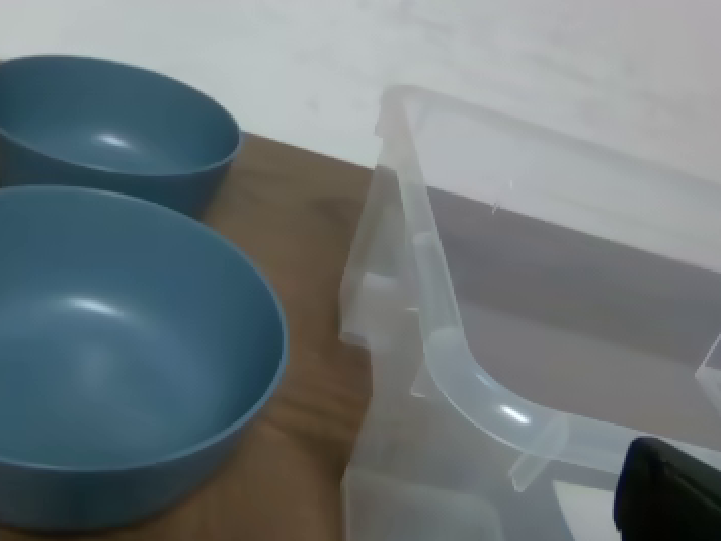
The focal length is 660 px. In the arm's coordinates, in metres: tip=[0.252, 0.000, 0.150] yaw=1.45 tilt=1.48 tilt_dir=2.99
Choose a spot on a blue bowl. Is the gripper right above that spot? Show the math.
Blue bowl: pixel (61, 355)
Where the gripper would land: below the picture
Error right in the picture ≈ -0.062 m
Error up in the picture ≈ 0.177 m
Picture right, in the arm's axes = (cos(yaw), sin(yaw)) = (cos(1.45), sin(1.45)) = (0.121, 0.993)
Picture up, in the arm's axes = (-sin(yaw), cos(yaw)) = (-0.993, 0.121)
Move = error right · picture right + error up · picture up = -0.062 · (0.121, 0.993) + 0.177 · (-0.993, 0.121) = (-0.183, -0.040) m
Target = tip + move = (0.252, 0.000) + (-0.183, -0.040) = (0.069, -0.040) m
Length of the move = √((-0.183)² + (-0.040)²) = 0.187 m
Lined up (within 0.02 m)? 0.187 ≥ 0.02, so no
